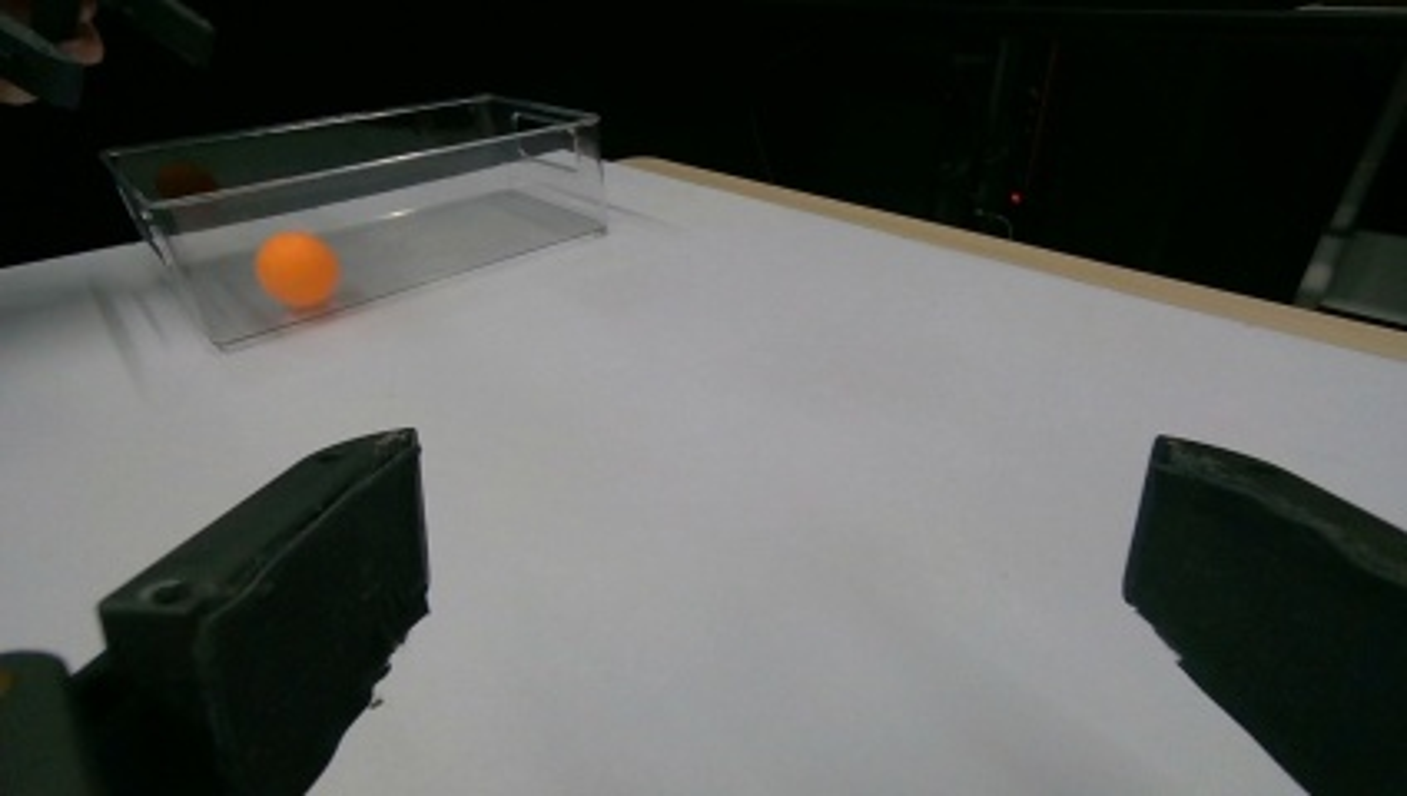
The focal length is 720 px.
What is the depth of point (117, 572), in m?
0.24
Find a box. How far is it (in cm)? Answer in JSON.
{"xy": [413, 157], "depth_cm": 38.3}
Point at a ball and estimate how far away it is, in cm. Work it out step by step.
Position in the image: (303, 270)
Edge pixels: (298, 233), (298, 310)
Span in pixels = 310 − 233 = 77 px
True span ≈ 4.1 cm
Depth = focal length × true span ÷ span in pixels = 720 × 4.1 ÷ 77 = 38.3 cm
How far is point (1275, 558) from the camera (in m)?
0.07
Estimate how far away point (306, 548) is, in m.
0.07
